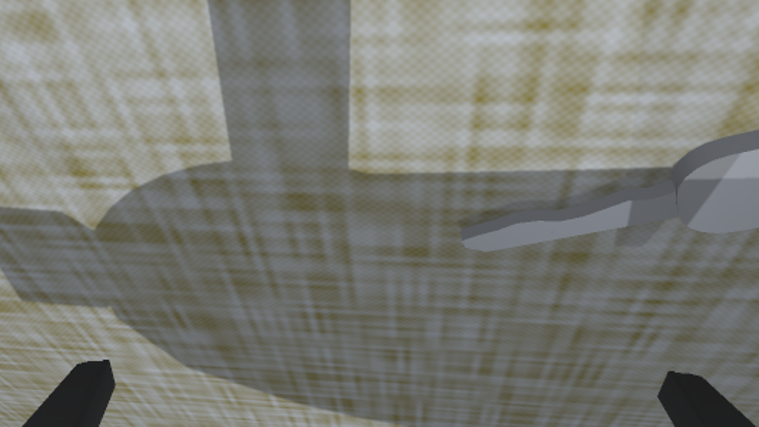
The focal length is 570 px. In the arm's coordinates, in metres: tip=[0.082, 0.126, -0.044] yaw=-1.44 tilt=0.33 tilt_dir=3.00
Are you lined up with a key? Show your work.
Key: at (693, 191)
Where the gripper would land: (392, 256)
Offset right in the image ≈ 0.041 m
Offset up in the image ≈ 0.029 m
Image right, in the arm's axes = (cos(yaw), sin(yaw)) = (cos(-1.44), sin(-1.44)) = (0.130, -0.991)
Image up, in the arm's axes = (-sin(yaw), cos(yaw)) = (0.991, 0.130)
Move = offset right × image right + offset up × image up = 0.041 × (0.130, -0.991) + 0.029 × (0.991, 0.130) = (0.034, -0.037) m
New position = tip + move = (0.082, 0.126) + (0.034, -0.037) = (0.116, 0.089) m
Distance to move = √(0.034² + (-0.037)²) = 0.050 m
Lined up (within 0.02 m)? 0.050 ≥ 0.02, so no
